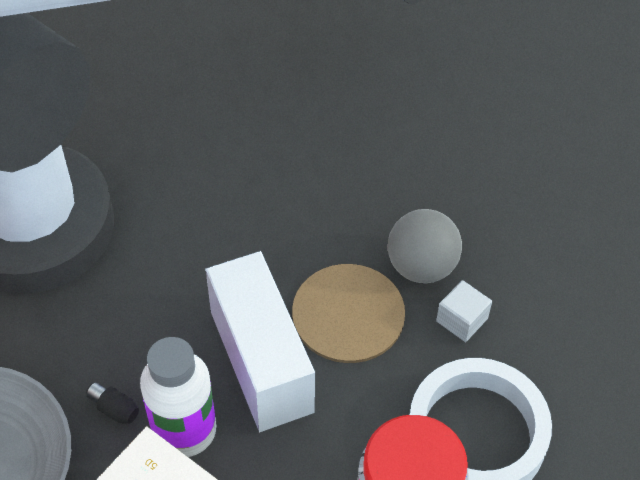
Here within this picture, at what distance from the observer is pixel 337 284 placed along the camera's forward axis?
89.7cm

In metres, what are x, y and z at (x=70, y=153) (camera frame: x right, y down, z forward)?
(-0.199, -0.069, 0.929)

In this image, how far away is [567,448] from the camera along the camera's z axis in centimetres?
82.5

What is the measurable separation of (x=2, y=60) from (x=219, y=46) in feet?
1.146

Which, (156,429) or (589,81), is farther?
(589,81)

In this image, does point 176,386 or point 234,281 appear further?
point 234,281

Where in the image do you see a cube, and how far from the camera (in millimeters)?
[463,311], 856 millimeters

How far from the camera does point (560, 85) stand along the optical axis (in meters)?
1.024

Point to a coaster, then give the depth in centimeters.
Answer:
[348, 313], 88.3 centimeters

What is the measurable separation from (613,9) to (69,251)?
21.69 inches

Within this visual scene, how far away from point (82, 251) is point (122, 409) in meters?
0.134

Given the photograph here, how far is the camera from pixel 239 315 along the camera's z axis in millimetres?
812

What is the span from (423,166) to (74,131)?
29.7 centimetres

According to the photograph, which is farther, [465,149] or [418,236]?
[465,149]

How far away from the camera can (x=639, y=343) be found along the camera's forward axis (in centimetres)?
87.5

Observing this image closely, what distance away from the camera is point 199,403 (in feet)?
2.514

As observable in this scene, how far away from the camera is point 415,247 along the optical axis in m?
0.862

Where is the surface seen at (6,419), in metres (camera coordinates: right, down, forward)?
(-0.223, 0.128, 0.828)

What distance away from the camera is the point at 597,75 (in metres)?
1.031
